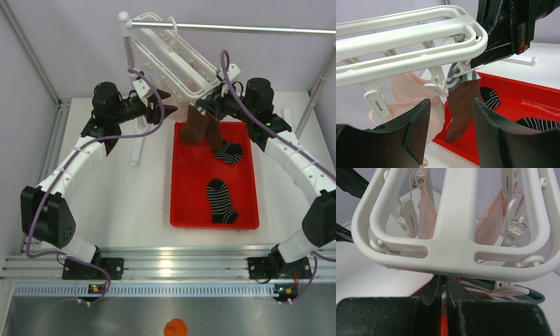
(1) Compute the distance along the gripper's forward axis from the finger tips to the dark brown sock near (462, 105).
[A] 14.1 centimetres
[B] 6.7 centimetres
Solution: [B]
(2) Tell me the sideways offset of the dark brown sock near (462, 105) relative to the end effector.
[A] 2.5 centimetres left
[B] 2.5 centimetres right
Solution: [B]
